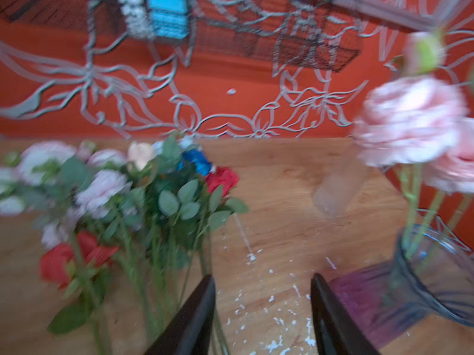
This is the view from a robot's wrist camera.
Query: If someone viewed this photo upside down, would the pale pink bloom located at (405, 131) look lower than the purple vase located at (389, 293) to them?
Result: yes
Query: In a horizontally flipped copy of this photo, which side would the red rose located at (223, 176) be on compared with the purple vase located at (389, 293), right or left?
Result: right
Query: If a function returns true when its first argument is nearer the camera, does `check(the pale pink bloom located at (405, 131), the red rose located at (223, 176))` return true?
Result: yes
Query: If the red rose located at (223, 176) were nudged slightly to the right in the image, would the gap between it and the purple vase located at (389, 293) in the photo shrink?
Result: yes
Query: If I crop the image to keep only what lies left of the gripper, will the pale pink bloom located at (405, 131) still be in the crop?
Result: no
